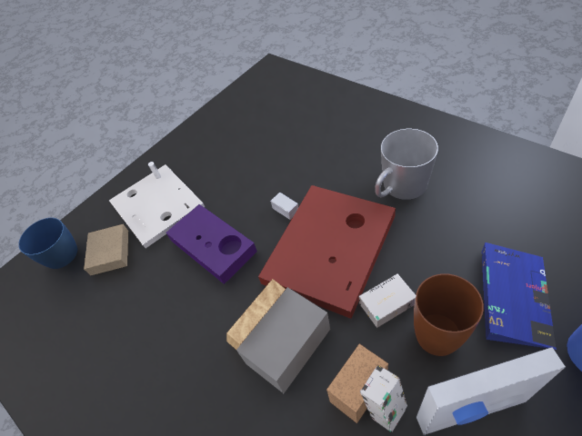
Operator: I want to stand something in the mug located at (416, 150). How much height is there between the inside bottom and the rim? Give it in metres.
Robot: 0.091 metres
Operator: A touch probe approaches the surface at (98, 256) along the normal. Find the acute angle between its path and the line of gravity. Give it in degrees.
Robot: 0 deg
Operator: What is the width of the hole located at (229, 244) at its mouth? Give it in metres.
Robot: 0.042 metres
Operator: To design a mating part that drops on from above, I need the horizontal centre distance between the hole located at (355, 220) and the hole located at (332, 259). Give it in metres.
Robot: 0.090 metres
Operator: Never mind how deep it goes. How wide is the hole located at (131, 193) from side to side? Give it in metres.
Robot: 0.022 metres
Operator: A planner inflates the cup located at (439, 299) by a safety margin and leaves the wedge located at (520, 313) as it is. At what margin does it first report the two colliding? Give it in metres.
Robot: 0.032 metres
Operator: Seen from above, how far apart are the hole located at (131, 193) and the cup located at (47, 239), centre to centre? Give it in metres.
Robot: 0.181 metres
